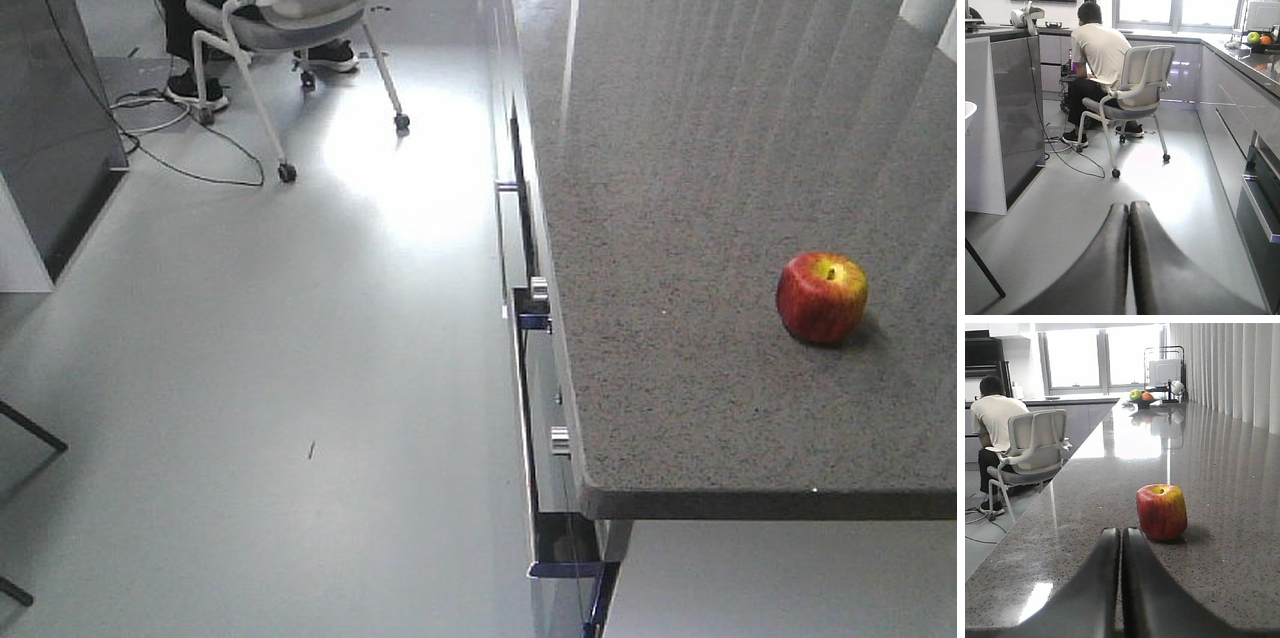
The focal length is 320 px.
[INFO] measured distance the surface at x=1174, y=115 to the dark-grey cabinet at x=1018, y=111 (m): 2.2
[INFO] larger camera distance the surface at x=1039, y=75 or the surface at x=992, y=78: surface at x=1039, y=75
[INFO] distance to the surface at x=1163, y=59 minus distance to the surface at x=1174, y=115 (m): -1.6
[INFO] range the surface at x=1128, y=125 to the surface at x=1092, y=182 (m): 1.0
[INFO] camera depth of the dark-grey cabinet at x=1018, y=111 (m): 1.8
